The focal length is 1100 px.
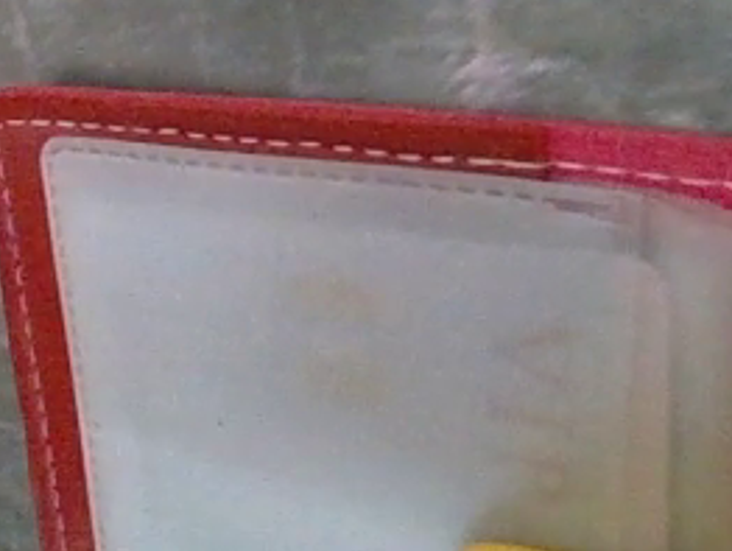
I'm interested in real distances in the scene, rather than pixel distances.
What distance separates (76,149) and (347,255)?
30 millimetres

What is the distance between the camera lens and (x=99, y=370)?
0.11 meters

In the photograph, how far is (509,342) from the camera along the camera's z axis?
88 mm

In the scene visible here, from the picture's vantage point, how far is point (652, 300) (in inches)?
3.18

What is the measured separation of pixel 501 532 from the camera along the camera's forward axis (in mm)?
96

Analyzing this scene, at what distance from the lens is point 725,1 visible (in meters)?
0.07

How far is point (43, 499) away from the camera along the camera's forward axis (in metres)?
0.13

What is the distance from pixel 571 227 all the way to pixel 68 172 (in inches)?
1.97

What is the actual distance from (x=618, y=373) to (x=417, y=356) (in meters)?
0.02

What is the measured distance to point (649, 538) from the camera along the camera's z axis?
8.8cm

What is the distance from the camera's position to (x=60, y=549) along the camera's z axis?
133 millimetres

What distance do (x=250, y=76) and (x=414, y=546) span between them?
4.4cm

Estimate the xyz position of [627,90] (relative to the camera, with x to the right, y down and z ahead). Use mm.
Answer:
(18, -13, 78)

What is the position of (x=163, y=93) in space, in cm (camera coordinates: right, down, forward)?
(-1.9, -1.7, 9.8)

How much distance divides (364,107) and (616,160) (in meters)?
0.02

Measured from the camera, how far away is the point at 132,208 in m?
0.10

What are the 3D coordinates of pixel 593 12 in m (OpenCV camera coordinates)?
(0.015, -0.018, 0.077)
